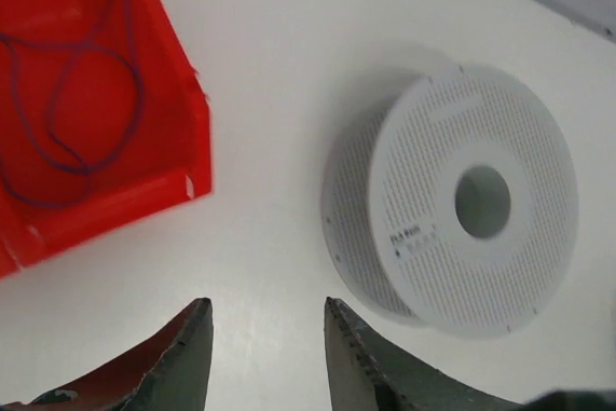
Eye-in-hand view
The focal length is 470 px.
Q: If you were moving the spool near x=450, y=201 instead, would you move it right or left, as the camera sees it, to put it dead centre?
A. right
B. left
A: B
Q: Which way should the camera pan to push the spool further from the centre of the view, right or left?
A. right
B. left
A: B
